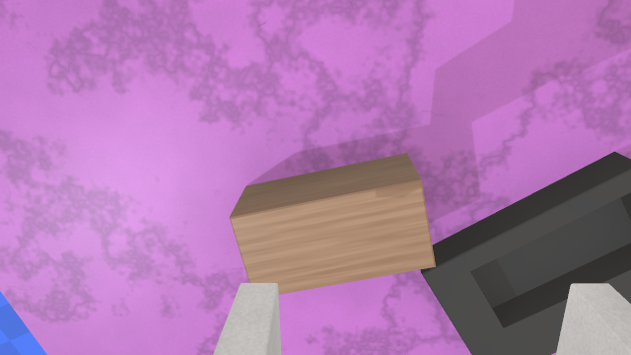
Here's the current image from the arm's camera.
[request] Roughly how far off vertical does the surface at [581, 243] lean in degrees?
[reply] 90 deg
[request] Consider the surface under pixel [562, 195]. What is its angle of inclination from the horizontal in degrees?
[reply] 90 deg
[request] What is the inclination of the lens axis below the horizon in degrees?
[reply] 71 deg
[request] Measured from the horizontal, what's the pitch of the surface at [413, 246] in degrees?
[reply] 0 deg
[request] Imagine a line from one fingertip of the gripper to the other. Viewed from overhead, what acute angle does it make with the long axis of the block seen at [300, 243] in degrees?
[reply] 12 deg
